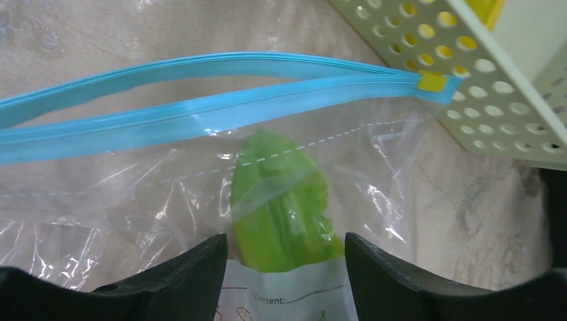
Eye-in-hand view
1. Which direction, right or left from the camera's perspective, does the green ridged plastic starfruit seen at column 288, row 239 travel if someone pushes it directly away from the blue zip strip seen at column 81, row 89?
right
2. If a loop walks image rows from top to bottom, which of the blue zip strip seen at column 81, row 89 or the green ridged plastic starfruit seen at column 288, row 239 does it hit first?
the blue zip strip
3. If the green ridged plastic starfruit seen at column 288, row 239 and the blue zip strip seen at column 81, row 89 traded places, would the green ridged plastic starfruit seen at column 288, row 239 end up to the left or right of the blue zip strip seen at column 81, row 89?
left
